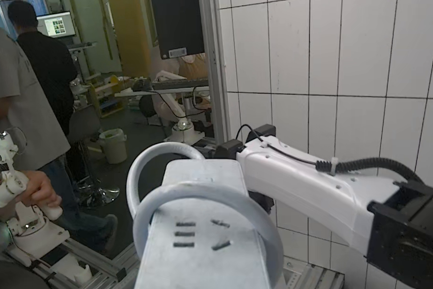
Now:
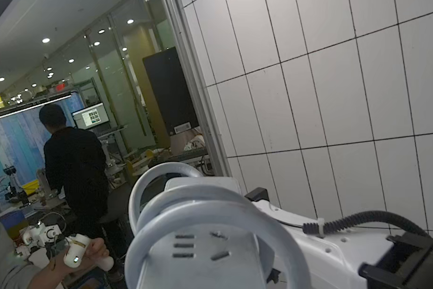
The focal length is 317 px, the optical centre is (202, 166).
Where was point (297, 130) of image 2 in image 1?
[310, 74]
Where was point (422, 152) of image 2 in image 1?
[430, 115]
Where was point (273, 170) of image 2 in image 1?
[273, 112]
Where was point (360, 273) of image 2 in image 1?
moved
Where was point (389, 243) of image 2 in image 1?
moved
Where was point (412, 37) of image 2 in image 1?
out of view
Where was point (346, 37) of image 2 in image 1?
out of view
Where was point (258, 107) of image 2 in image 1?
[273, 42]
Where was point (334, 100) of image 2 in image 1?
[357, 48]
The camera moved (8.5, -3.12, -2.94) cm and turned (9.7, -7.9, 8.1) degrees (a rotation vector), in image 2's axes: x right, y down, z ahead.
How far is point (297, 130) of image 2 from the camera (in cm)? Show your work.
Match in image 1: (310, 74)
Lens distortion: small, but non-square pixels can throw off triangulation
Estimated depth ≈ 63.7 cm
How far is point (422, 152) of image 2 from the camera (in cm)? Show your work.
Match in image 1: (430, 115)
Lens distortion: small
With the camera's turn undone = (430, 115) rotated by (-9.7, 7.9, -8.1) degrees = (490, 129)
Shift in x = 490 - 422 = 68 px
Pixels from centre = 490 - 202 = 288 px
Depth = (focal length × move right - pixels from centre × move ahead) / shift = (317 × 8.5 - 288 × (-2.94)) / 68 = (2694.5 - (-846.72)) / 68 = 3541.22 / 68 = 52.1 cm
